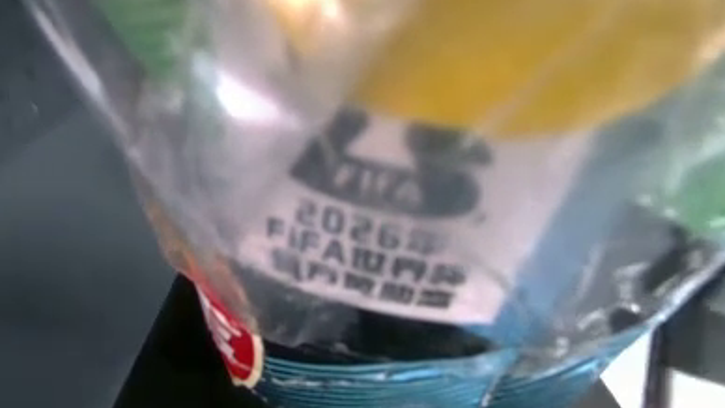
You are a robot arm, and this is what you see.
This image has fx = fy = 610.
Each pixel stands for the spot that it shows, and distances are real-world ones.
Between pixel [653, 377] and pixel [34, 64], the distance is 20 inches.
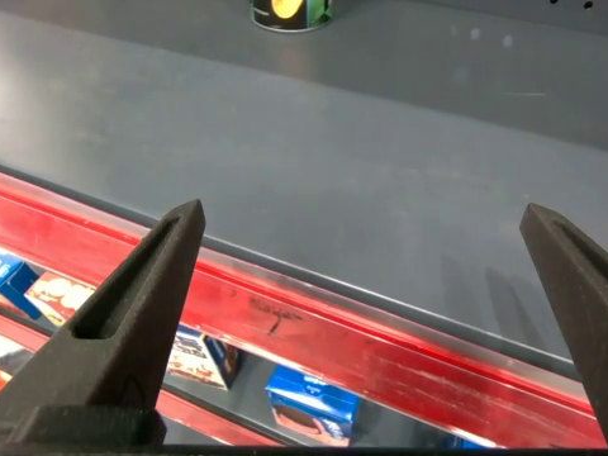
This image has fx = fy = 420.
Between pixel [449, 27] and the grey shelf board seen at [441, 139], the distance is 6 inches.
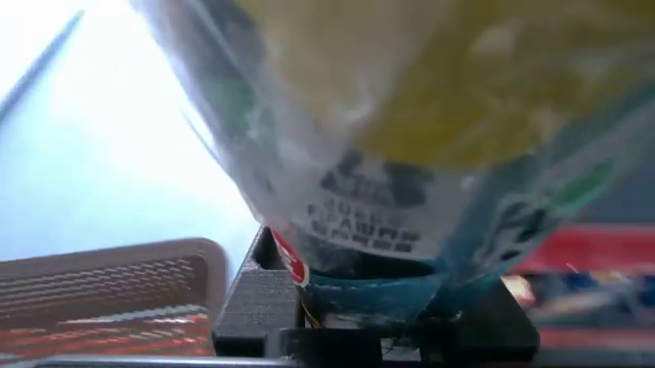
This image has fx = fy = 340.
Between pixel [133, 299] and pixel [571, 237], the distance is 15 inches.
